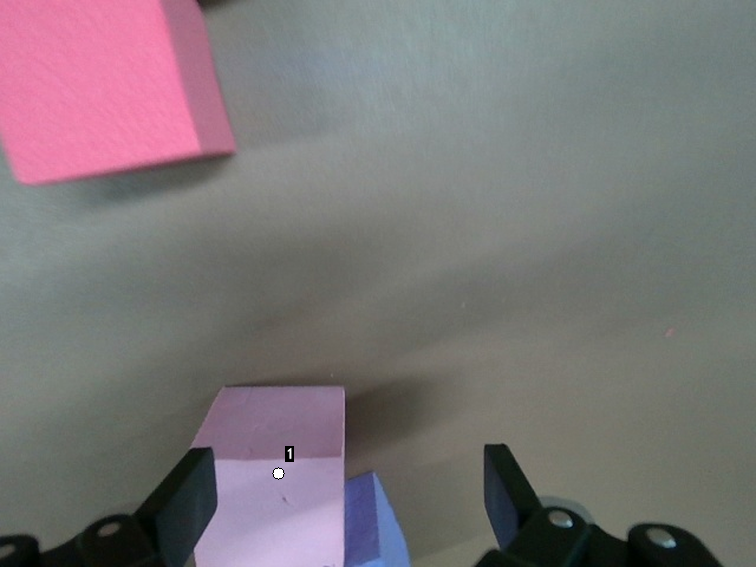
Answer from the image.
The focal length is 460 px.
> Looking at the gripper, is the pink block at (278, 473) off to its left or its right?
Left
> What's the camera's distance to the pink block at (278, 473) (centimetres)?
Roughly 18.1 cm
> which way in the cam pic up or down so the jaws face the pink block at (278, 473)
Down
